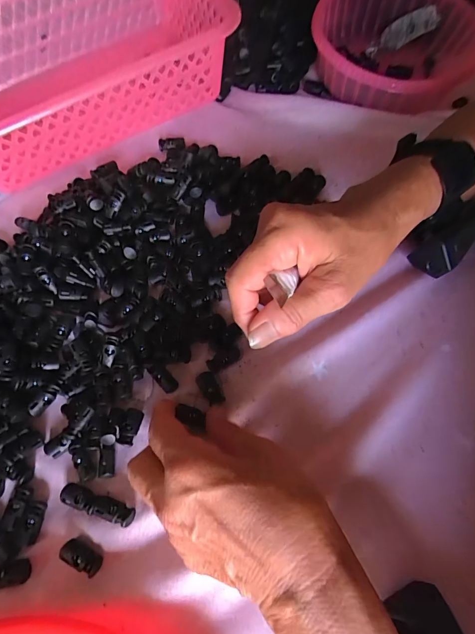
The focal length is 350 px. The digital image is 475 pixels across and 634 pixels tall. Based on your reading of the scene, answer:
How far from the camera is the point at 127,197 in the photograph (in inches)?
12.86

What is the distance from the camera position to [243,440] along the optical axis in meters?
0.209

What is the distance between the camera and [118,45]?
1.447 ft

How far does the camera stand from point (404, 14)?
16.37 inches

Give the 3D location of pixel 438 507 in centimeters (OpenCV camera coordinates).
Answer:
(13.8, 13.2, 23.4)

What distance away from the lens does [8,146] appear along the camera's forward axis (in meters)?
0.312

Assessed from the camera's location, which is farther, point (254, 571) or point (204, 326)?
point (204, 326)

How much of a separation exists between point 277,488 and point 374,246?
6.01 inches

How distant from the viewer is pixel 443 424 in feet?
0.831

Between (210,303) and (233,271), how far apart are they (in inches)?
3.49

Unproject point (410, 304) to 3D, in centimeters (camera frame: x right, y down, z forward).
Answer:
(14.3, -0.9, 29.2)

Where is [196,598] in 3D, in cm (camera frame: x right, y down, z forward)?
(-2.6, 17.9, 20.8)

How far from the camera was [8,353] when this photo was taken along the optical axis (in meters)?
0.261

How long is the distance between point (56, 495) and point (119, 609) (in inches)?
3.41

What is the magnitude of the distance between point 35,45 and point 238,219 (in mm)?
320

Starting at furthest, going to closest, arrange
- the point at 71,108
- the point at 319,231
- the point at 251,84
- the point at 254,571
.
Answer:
1. the point at 251,84
2. the point at 71,108
3. the point at 319,231
4. the point at 254,571

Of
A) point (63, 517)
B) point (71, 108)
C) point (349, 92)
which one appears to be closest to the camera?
point (63, 517)

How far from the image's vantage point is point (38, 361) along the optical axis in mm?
270

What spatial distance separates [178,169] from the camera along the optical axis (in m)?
0.346

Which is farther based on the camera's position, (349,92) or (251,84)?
(251,84)

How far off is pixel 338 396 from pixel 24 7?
0.505 meters

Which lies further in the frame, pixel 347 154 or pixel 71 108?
pixel 347 154
